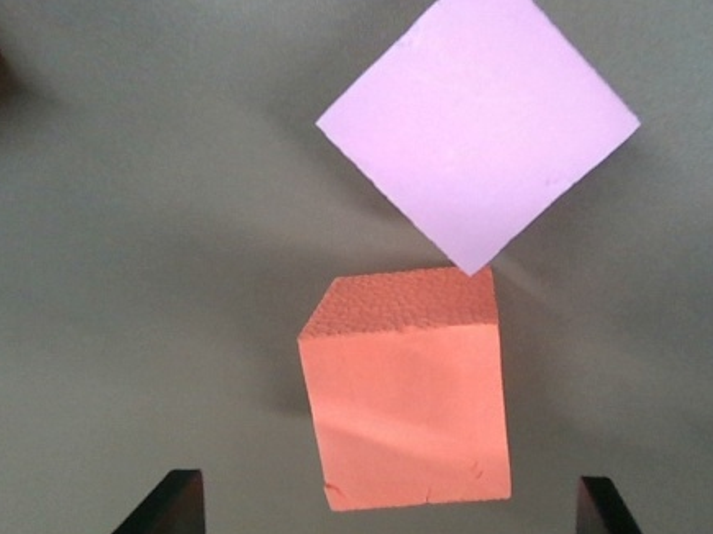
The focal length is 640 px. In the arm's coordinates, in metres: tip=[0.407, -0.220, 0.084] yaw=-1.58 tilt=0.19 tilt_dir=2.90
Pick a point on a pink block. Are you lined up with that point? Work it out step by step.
Pink block: pixel (476, 113)
Spot straight below the gripper: (402, 438)
Offset right in the image ~ 0.023 m
Offset up in the image ~ 0.098 m
Image right, in the arm's axes = (cos(yaw), sin(yaw)) = (cos(-1.58), sin(-1.58)) = (-0.009, -1.000)
Image up, in the arm's axes = (-sin(yaw), cos(yaw)) = (1.000, -0.009)
Move = offset right * image right + offset up * image up = 0.023 * (-0.009, -1.000) + 0.098 * (1.000, -0.009) = (0.098, -0.024) m
New position = tip + move = (0.407, -0.220) + (0.098, -0.024) = (0.505, -0.244) m
Distance to move = sqrt(0.098**2 + (-0.024)**2) = 0.101 m
Lined up (within 0.02 m)? 0.101 >= 0.02, so no
